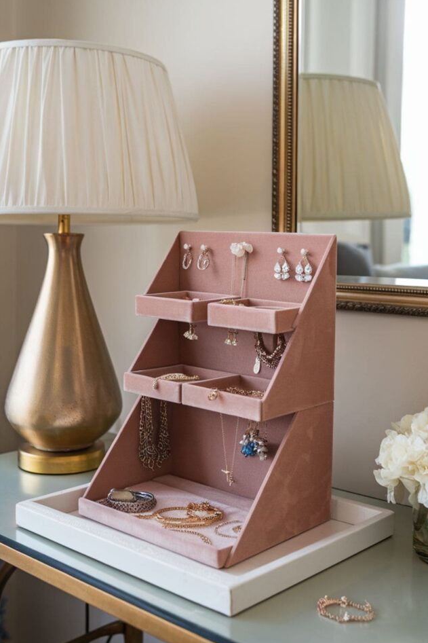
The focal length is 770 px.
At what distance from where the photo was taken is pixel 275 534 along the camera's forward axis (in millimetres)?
879

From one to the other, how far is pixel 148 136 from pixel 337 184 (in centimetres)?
28

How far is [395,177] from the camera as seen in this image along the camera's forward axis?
1051 millimetres

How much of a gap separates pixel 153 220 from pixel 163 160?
0.20m

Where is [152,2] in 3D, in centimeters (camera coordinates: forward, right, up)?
(137, -11, 58)

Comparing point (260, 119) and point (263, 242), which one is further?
point (260, 119)

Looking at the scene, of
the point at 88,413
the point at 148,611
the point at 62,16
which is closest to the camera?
the point at 148,611

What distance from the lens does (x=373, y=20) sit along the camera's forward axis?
1061 mm

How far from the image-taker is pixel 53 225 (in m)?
1.45

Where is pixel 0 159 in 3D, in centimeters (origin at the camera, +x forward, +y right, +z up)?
(106, -30, 22)

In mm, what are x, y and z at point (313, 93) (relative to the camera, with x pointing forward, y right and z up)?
(1133, 148, 338)

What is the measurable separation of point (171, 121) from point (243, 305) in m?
0.34

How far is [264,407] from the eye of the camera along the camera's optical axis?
2.76ft

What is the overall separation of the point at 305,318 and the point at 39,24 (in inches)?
41.8

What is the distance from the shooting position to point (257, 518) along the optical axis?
85cm

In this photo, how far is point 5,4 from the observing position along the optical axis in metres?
1.63

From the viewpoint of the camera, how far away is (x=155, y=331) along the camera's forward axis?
1049 mm

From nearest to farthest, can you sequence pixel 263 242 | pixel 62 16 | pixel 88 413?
pixel 263 242
pixel 88 413
pixel 62 16

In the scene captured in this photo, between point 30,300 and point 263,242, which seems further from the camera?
point 30,300

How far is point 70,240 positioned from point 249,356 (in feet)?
1.27

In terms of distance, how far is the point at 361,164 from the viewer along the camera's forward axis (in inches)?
42.4

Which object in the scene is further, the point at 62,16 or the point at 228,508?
the point at 62,16

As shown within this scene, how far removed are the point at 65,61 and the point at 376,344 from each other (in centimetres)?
59
